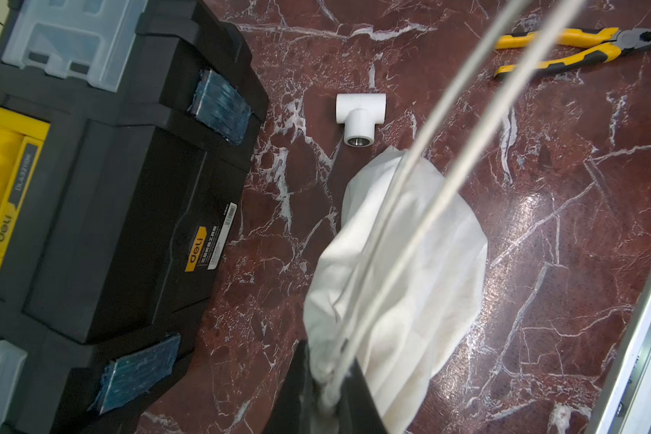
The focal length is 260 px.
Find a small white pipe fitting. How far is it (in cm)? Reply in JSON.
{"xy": [359, 108], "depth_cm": 31.5}
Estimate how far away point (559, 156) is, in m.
0.301
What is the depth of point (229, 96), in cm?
26.1
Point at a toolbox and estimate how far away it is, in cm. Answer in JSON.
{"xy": [106, 147], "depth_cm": 19.6}
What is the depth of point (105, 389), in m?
0.219
